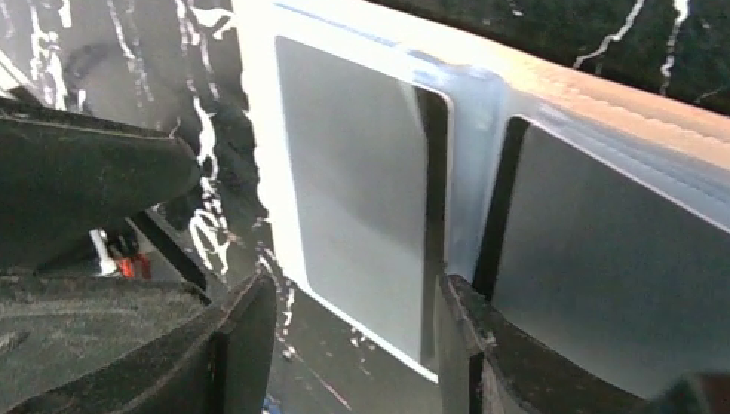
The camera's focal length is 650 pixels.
What's the distance between point (371,67) and point (101,362), in cm? A rough figure will do. Roughly 8 centimetres.
Give me the range from the camera to point (101,362). (in cm) A rough figure will do. 13 centimetres.
So how far away from us is point (312,215) in this picture, in cm? A rough figure will do. That's 19 centimetres.
